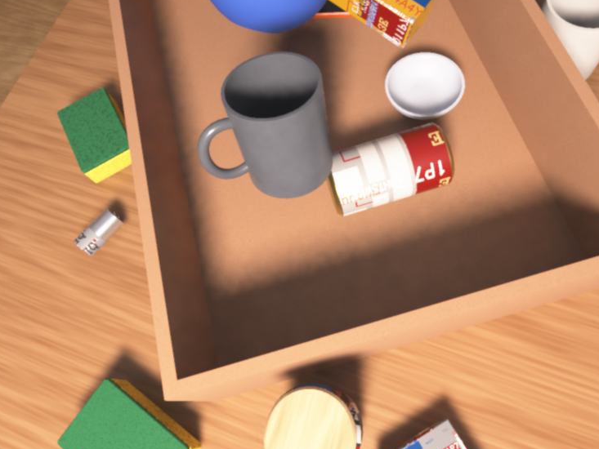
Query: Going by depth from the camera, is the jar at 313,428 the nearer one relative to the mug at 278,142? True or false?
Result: True
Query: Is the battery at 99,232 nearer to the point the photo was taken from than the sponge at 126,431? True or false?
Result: False
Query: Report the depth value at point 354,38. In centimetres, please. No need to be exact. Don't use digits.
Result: Fifty-nine centimetres
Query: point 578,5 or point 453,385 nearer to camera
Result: Point 453,385
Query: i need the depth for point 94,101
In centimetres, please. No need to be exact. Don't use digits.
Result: Fifty-eight centimetres
